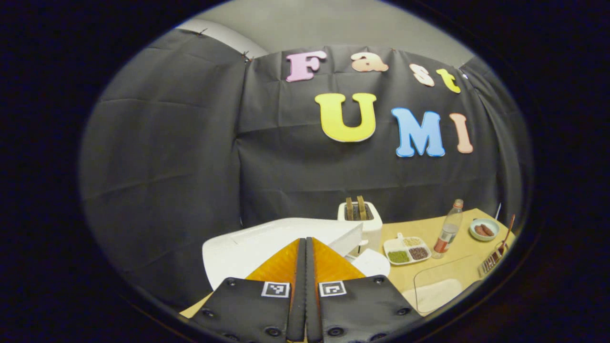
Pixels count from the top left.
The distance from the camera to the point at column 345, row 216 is 50 centimeters.
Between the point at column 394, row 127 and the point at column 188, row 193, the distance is 115 centimeters.
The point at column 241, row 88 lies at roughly 90 centimeters from the camera.
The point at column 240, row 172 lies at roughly 94 centimeters from the camera.
